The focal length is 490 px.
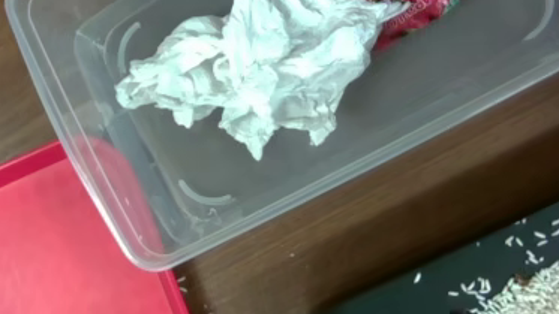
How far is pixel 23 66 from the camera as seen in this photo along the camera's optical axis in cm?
35.5

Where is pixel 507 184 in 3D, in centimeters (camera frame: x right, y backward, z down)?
(14.5, -34.0, 1.8)

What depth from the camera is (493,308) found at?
1.100ft

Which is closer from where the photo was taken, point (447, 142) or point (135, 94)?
point (135, 94)

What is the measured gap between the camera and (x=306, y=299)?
1.127 ft

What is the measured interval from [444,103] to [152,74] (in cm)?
19.2

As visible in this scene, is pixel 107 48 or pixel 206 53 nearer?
pixel 206 53

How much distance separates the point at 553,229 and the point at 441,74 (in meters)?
0.12

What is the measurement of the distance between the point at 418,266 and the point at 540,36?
0.17 metres

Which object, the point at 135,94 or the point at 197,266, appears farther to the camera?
the point at 197,266

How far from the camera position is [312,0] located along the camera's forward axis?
1.029ft

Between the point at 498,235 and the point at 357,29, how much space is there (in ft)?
0.53

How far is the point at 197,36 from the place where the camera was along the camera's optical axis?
30.7cm

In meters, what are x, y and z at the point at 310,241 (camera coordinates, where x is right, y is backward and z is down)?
(0.020, -0.344, 0.058)

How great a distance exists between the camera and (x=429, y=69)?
0.34 m

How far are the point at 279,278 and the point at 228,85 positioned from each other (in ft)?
0.46

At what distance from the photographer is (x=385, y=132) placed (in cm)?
34.0

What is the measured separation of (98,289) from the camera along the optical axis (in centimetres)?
34.8

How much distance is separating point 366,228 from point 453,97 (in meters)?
0.10

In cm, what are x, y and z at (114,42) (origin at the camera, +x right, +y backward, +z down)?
(-12.2, -34.6, -8.5)

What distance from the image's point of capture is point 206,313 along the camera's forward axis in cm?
34.6
